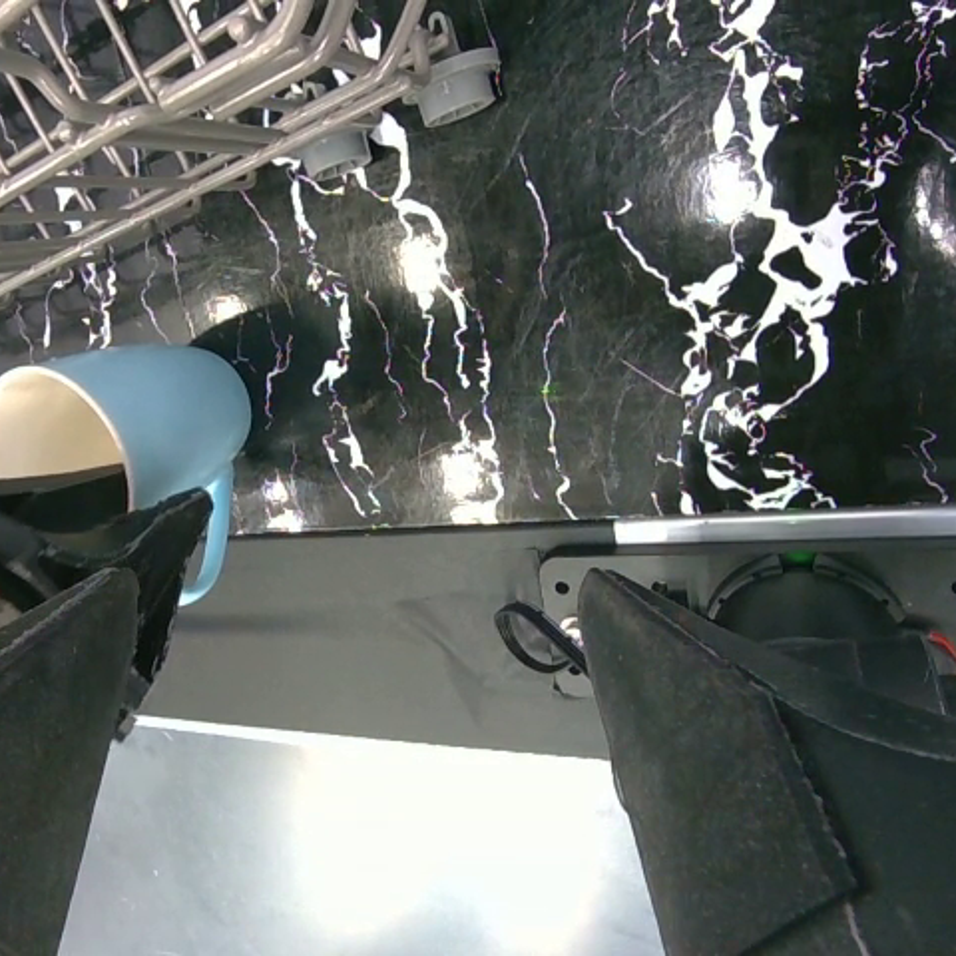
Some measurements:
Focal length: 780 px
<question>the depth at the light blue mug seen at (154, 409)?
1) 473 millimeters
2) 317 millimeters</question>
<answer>2) 317 millimeters</answer>
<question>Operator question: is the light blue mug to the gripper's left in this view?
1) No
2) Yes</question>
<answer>2) Yes</answer>
